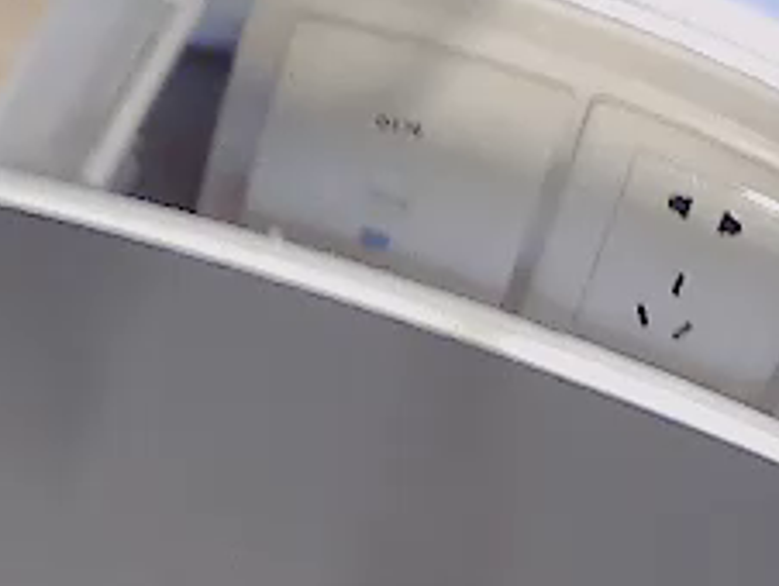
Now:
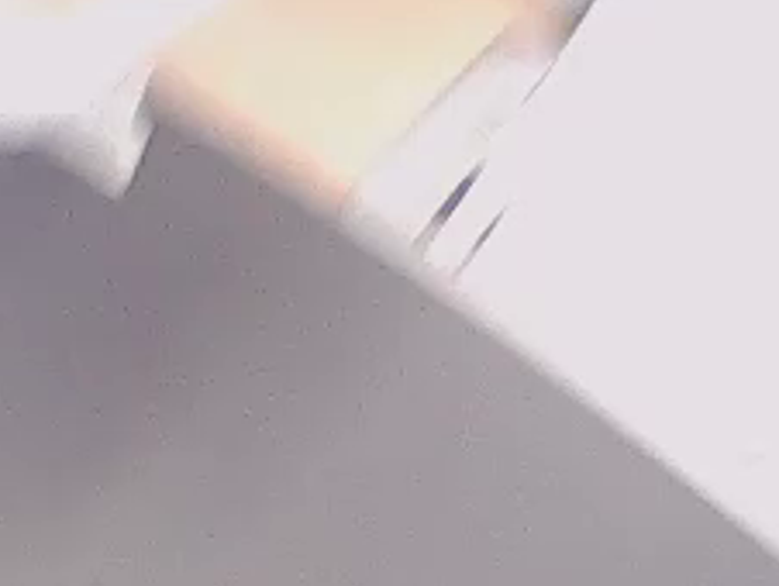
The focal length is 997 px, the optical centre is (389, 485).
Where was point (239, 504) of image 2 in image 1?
out of view
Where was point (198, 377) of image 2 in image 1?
out of view
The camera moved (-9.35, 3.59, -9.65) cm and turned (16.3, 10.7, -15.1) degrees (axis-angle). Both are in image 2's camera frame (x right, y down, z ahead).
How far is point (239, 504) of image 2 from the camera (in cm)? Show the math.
Match in image 1: out of view, so can't triangulate
Depth ≈ 23.1 cm
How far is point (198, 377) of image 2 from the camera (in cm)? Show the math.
Match in image 1: out of view, so can't triangulate
Depth ≈ 23.8 cm
